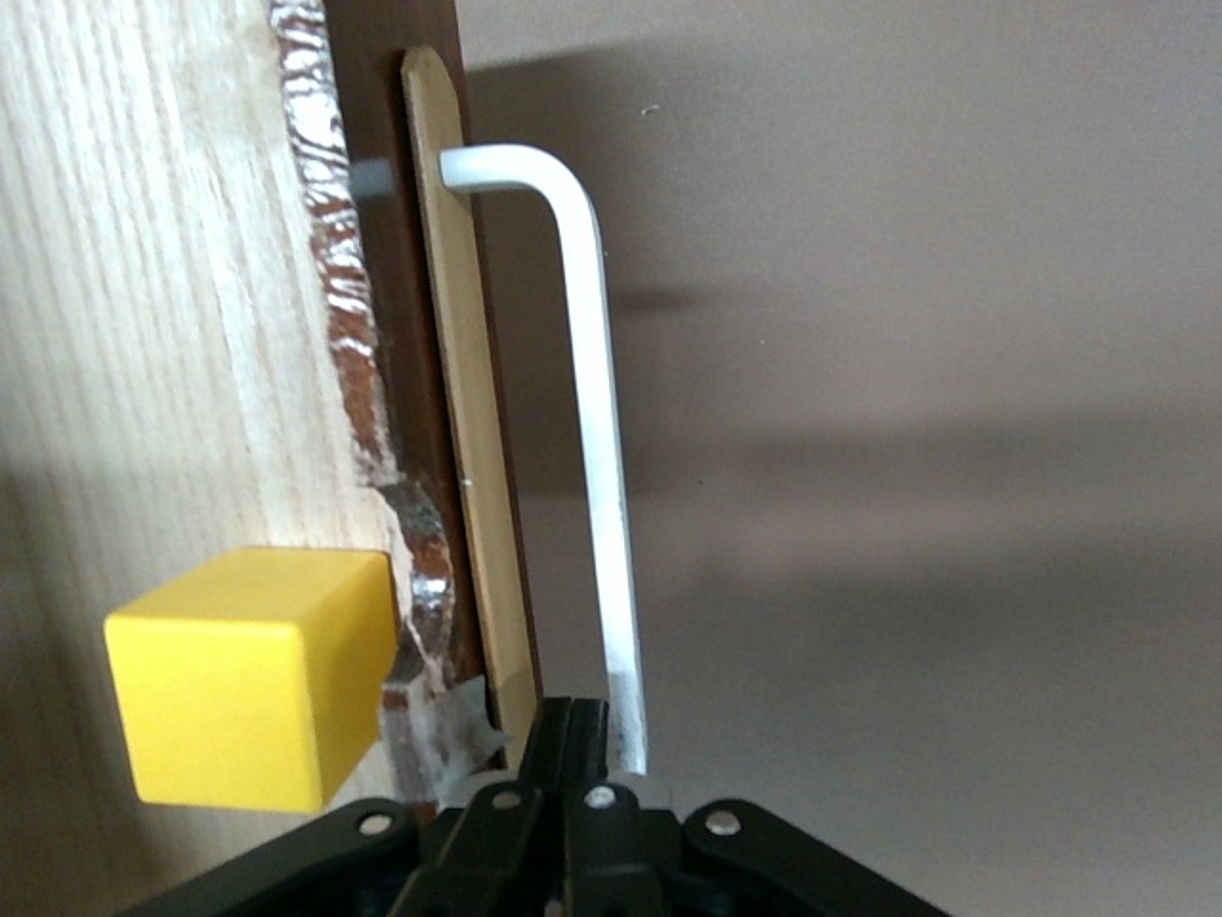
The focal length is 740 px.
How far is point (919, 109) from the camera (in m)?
0.27
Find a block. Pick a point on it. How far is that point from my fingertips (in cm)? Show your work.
Where the fingertips would meet: at (570, 746), depth ~ 16.4 cm
Block: at (252, 663), depth ~ 16.1 cm
Ahead = object depth - fingertip depth = 16.1 - 16.4 = -0.3 cm
Right of the fingertips ~ -6.9 cm
Down from the fingertips ~ -1.9 cm
Total distance = sqrt(ahead**2 + right**2 + down**2) = sqrt((-0.3)**2 + (-6.9)**2 + (-1.9)**2) = 7.2 cm
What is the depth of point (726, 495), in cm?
31.3
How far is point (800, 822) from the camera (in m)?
0.35
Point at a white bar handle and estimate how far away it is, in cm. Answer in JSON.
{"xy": [499, 167], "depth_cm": 13.6}
